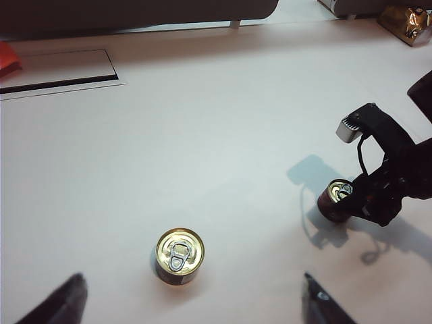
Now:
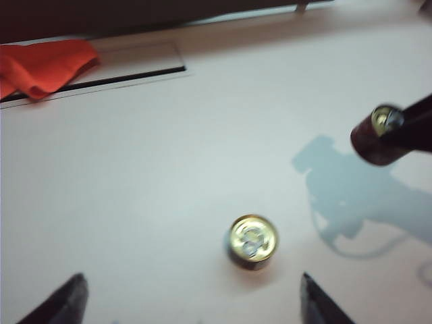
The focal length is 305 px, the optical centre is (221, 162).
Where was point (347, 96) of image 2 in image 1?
[275, 111]
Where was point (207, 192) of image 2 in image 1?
[136, 205]
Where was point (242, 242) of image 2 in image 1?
[169, 257]
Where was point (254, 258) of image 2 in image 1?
[180, 272]
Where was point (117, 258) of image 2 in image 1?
[34, 281]
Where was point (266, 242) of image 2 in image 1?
[193, 255]
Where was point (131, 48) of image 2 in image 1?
[58, 53]
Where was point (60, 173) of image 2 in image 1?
out of view
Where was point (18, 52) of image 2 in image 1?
out of view
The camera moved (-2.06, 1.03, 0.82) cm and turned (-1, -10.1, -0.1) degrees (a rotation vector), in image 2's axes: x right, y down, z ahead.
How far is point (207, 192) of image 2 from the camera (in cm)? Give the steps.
In image 1: (136, 205)
Lens distortion: small
Corrected for the turn = (136, 205) rotated by (1, 10.1, 0.1) degrees = (192, 198)
Disparity in x = 192 - 207 = -15 px
Pixels from centre = 192 - 221 = -29 px
Depth = (focal length * move right - pixels from centre * move ahead) / disparity = (305 * (-2.06) - (-29) * 0.82) / (-15) = (-628.3 - (-23.78)) / (-15) = -604.52 / (-15) = 40.3 cm
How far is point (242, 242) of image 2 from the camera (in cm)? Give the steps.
In image 1: (169, 257)
Lens distortion: small
Corrected for the turn = (169, 257) rotated by (1, 10.1, 0.1) degrees = (223, 250)
Disparity in x = 223 - 242 = -19 px
Pixels from centre = 223 - 221 = 2 px
Depth = (focal length * move right - pixels from centre * move ahead) / disparity = (305 * (-2.06) - 2 * 0.82) / (-19) = (-628.3 - 1.64) / (-19) = -629.94 / (-19) = 33.2 cm
